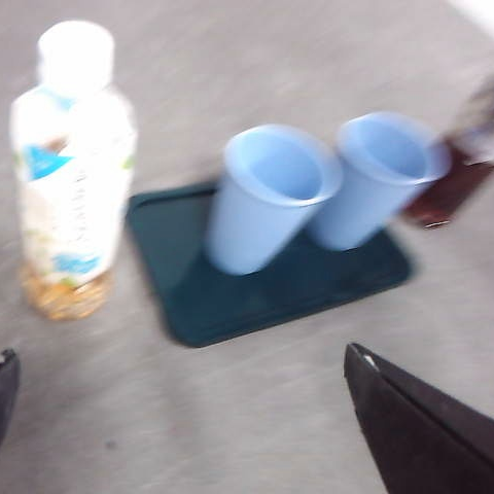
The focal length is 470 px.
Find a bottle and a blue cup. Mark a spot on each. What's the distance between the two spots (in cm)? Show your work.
Bottle: pixel (74, 133), depth: about 22.9 cm
Blue cup: pixel (282, 174), depth: about 40.5 cm
Gap across the image: about 13.9 cm
Depth gap = 40.5 - 22.9 = 17.6 cm
Distance = sqrt(gap across the image^2 + depth gap^2) = sqrt(13.9^2 + 17.6^2) = 22.4 cm
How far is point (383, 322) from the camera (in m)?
0.431
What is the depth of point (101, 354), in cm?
35.9
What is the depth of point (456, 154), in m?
0.454
